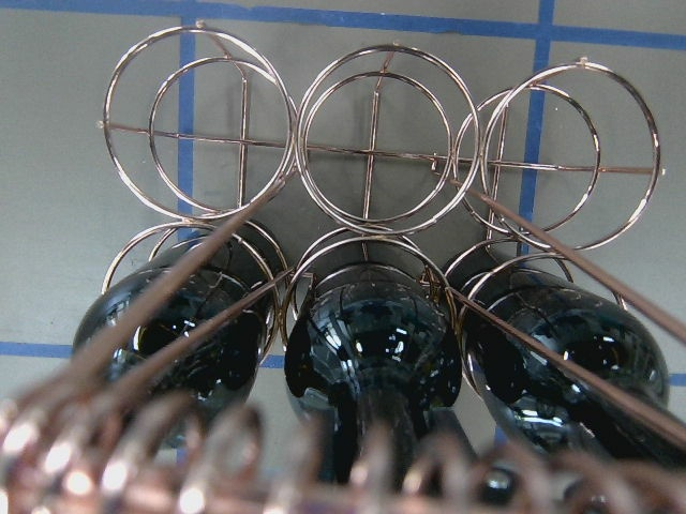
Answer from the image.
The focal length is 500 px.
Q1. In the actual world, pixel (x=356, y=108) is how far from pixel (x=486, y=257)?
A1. About 13.7 centimetres

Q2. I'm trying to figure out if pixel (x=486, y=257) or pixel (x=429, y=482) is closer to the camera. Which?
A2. Pixel (x=429, y=482)

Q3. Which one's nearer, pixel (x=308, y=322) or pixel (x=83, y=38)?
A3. Pixel (x=308, y=322)

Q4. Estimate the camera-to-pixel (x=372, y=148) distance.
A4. About 33.6 centimetres

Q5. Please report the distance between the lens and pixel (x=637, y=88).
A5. About 33.4 centimetres

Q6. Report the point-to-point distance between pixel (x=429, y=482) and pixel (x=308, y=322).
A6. About 8.9 centimetres

